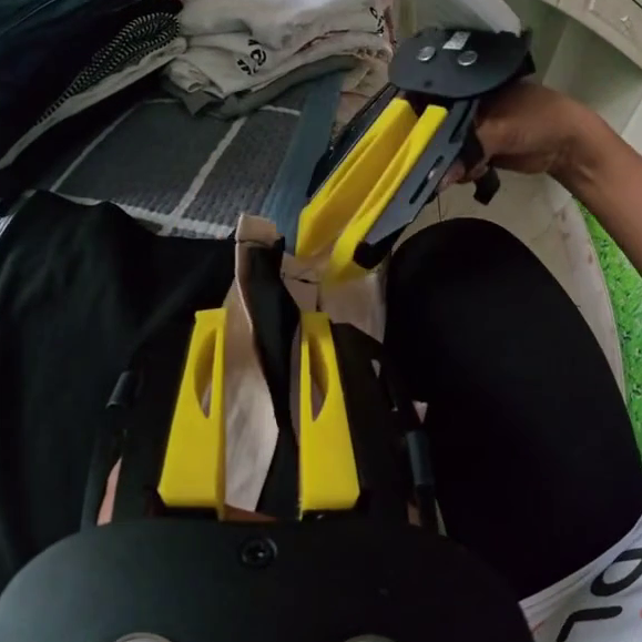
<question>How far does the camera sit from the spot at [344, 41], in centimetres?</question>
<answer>38.7 cm</answer>
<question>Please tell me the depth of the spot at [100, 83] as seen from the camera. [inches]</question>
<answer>10.8 in</answer>
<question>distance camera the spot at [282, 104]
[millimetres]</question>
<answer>373 mm</answer>
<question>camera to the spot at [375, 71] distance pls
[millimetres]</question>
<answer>486 mm</answer>
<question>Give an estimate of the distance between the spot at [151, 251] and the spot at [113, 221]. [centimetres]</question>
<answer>5.5 cm</answer>
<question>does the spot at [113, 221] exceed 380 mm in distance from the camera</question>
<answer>nope</answer>
